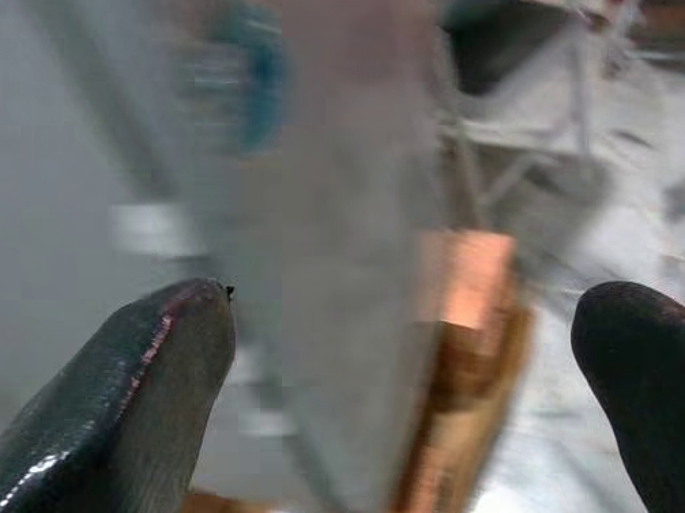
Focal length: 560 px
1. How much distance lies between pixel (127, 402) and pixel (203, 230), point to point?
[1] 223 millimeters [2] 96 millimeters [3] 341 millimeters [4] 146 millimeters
1
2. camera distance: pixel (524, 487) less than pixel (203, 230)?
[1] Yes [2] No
2
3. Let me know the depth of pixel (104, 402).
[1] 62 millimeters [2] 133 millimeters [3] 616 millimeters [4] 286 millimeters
1
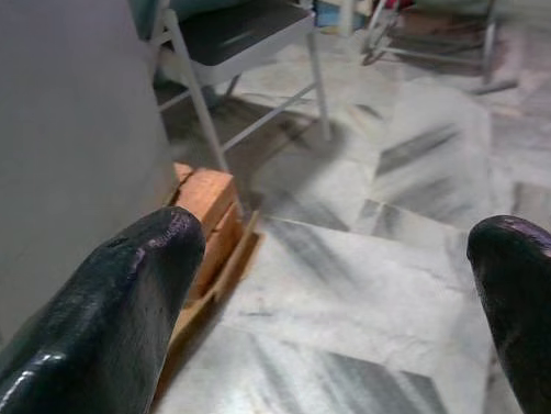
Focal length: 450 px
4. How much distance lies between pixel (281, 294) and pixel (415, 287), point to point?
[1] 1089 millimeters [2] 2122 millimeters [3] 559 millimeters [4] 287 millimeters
4
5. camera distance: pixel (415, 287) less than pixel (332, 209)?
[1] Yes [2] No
1
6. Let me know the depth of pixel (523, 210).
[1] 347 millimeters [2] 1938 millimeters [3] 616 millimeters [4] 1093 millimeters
4
